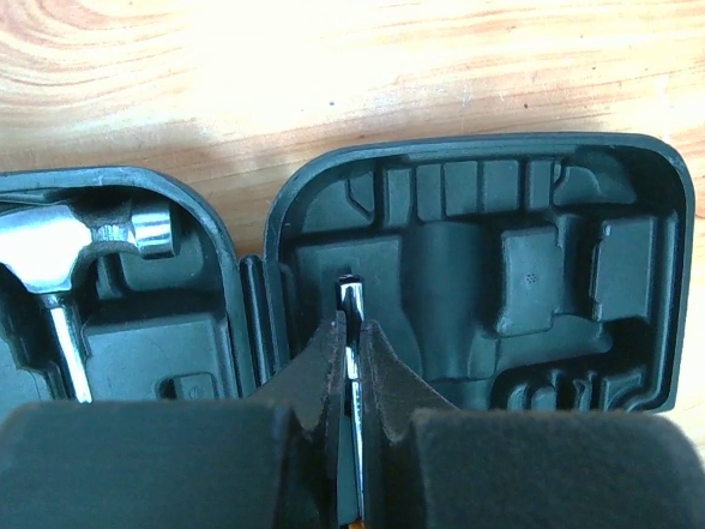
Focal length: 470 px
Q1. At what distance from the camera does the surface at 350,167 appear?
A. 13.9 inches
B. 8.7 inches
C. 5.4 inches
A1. C.

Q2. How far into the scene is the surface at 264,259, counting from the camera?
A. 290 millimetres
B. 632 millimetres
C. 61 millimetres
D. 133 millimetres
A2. D.

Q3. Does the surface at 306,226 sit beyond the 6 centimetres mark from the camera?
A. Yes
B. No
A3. A.

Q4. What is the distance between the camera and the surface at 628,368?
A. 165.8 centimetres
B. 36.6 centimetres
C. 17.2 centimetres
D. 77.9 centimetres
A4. C.

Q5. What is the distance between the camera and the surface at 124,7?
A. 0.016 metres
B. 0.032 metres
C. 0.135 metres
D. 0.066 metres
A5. C.

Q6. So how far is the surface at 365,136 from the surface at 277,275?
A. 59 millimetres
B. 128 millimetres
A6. A.

